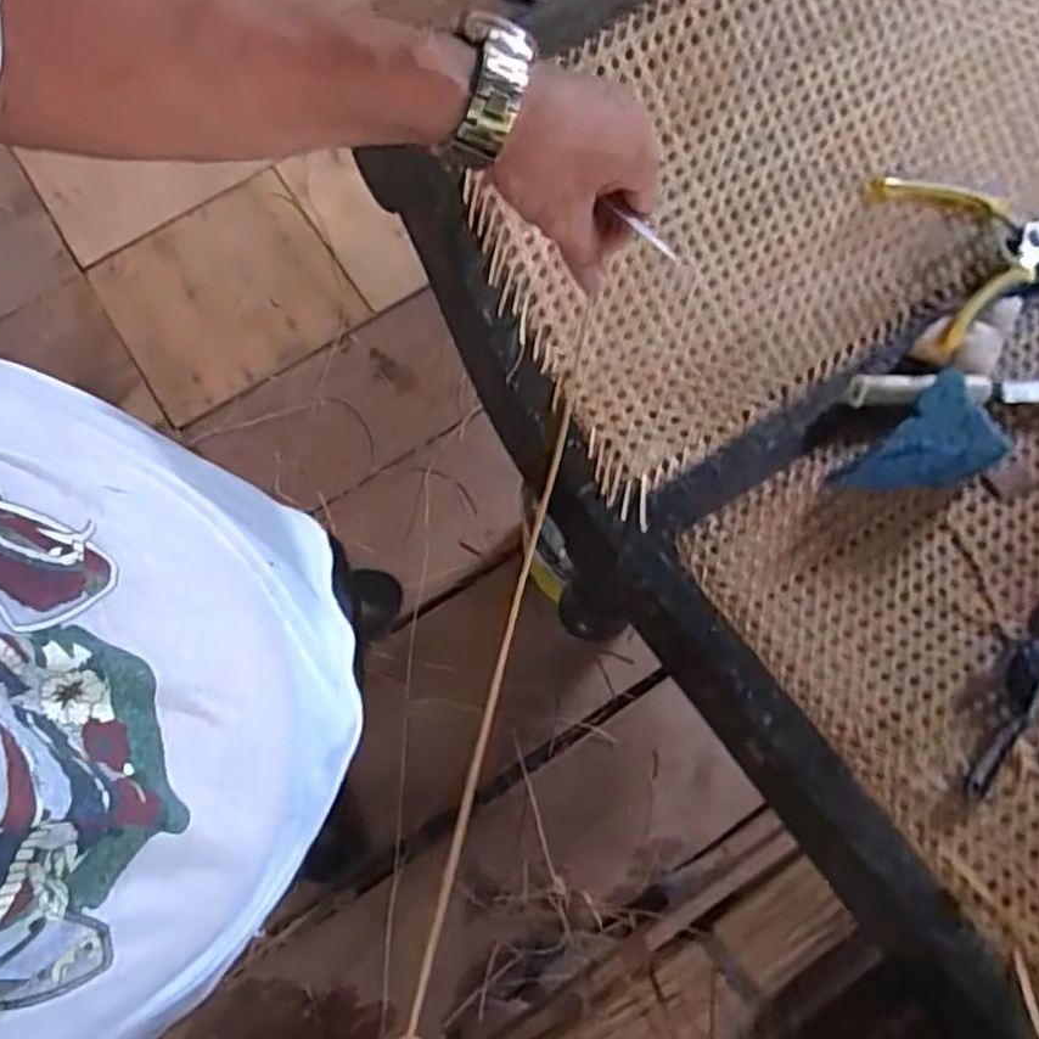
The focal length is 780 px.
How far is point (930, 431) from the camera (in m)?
0.535
